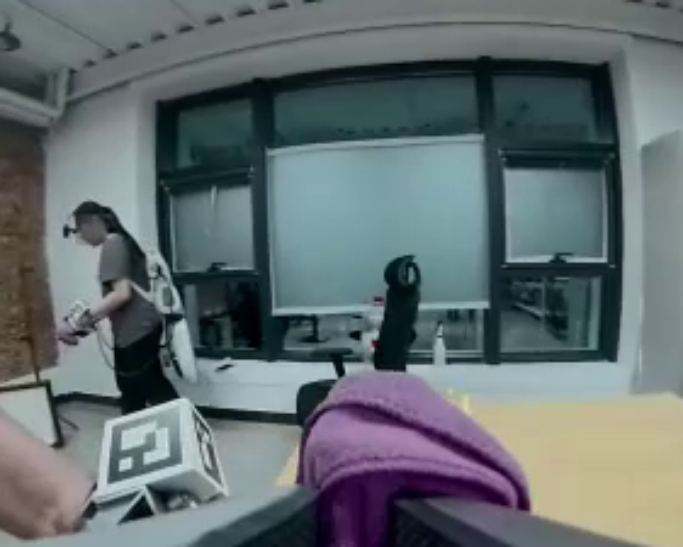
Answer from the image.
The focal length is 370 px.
depth check: the cloth near column 382, row 523 vs pixel column 251, row 258, which is farther
Pixel column 251, row 258.
How far off is pixel column 472, row 314 from whoever took this picture? A rough figure will do. Write numbers in words.
Two hundred forty-four centimetres.
Compute the depth of pixel column 246, row 127 in camera coordinates. A rough figure will do. Write numbers in words.
Two hundred seventy-one centimetres.
